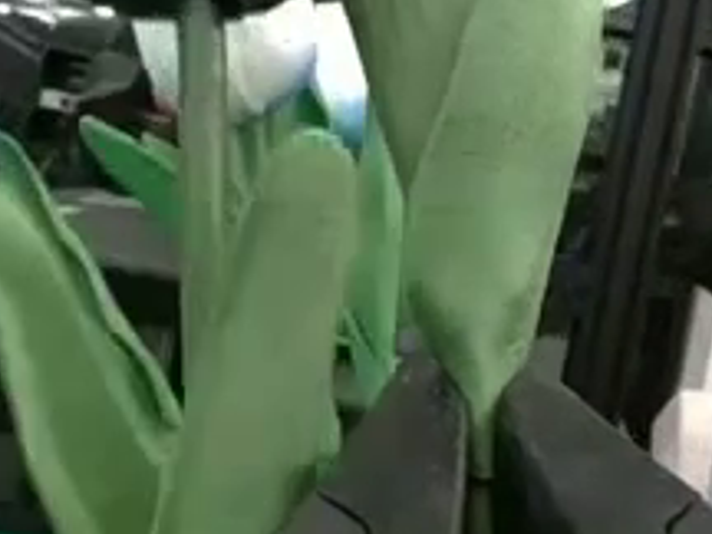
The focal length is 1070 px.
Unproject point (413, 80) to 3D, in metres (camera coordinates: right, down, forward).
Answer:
(0.006, -0.020, 0.111)

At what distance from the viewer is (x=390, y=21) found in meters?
0.11

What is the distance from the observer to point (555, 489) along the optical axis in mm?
77

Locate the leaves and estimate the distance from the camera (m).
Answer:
[515,117], 0.103 m

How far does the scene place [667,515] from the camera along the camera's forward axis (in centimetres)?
7.2

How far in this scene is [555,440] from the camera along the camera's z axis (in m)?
0.09

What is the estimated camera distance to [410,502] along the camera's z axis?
7.4 centimetres

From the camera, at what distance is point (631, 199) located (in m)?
0.68

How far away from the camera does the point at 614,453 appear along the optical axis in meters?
0.08

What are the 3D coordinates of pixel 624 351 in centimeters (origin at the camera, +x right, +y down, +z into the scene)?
(17.3, 5.3, 68.7)

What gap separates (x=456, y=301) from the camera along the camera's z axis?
0.331 ft
